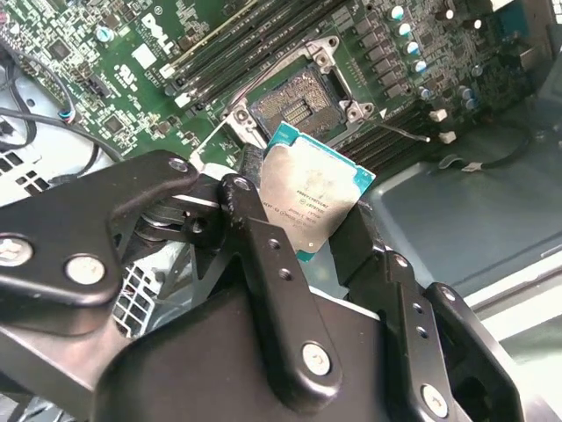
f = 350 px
If I drew a straight line from point (44, 127) to point (85, 229), how long would it be (cm)?
About 26.6 centimeters.
Which one is farther, camera-wise: point (400, 38) or point (85, 229)?
Point (400, 38).
Which is further into the scene, point (519, 76) or point (243, 349)?
Point (519, 76).
Which is closer: point (44, 127), point (484, 197)?
Point (484, 197).
What's the depth of point (156, 104) in this frame (cm)?
About 26.1 centimeters.
